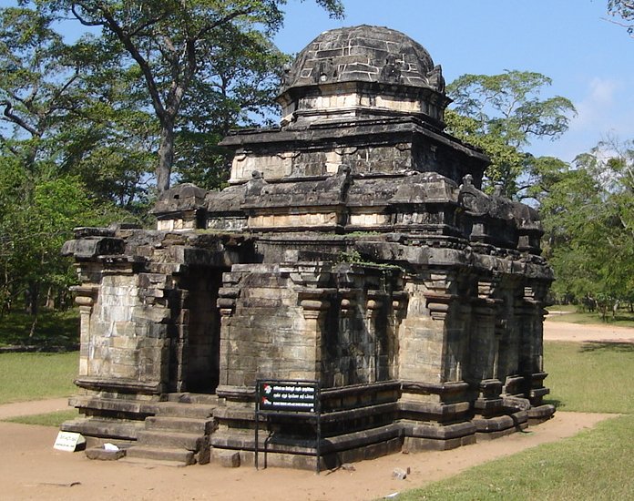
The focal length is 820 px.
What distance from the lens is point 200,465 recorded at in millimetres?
11188

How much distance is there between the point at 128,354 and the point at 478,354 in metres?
6.05

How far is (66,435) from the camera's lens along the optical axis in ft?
41.5

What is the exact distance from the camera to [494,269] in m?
14.5

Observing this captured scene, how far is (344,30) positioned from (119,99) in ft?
82.9

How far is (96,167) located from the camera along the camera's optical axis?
41.0 metres

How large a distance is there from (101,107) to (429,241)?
86.8ft

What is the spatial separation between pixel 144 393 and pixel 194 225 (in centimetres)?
532

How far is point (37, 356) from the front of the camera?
1109 inches

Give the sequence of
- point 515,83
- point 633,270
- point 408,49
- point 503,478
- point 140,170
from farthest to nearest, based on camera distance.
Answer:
point 515,83 > point 140,170 > point 633,270 > point 408,49 > point 503,478

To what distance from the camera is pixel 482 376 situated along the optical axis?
46.9 ft

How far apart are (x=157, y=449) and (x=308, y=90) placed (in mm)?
9117

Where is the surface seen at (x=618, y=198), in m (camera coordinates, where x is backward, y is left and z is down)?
(-31.00, -11.46, -1.99)

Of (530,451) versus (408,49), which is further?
(408,49)

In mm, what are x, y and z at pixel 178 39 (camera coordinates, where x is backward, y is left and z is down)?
(-32250, 5450, -8329)

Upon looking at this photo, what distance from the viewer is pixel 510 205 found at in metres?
17.5

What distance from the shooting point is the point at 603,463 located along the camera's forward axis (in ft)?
37.3

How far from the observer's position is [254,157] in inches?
685

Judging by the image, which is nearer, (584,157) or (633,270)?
(633,270)

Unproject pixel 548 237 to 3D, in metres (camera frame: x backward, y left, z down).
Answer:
(-57.81, -16.41, -0.94)

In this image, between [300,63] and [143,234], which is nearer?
[143,234]

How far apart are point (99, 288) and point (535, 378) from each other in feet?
30.0

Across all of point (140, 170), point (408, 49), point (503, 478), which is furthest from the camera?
point (140, 170)
